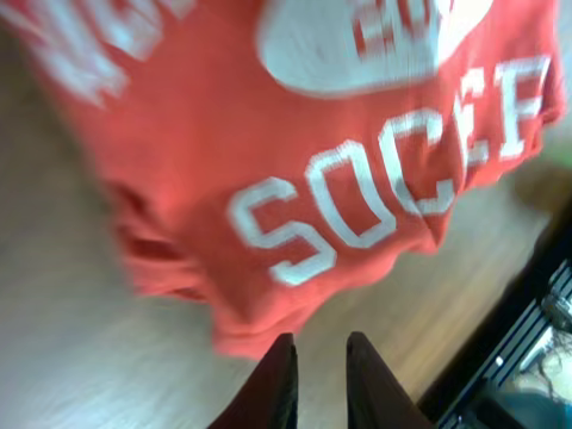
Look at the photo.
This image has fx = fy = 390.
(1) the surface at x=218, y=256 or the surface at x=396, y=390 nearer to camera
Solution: The surface at x=396, y=390.
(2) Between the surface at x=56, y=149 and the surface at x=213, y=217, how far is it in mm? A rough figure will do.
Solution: 64 mm.
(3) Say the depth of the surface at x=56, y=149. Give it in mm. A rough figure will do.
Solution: 154 mm.
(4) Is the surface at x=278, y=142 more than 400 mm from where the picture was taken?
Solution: Nope.
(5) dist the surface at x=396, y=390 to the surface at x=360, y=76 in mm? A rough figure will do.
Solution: 145 mm.
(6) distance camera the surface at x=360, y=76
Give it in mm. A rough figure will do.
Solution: 174 mm.
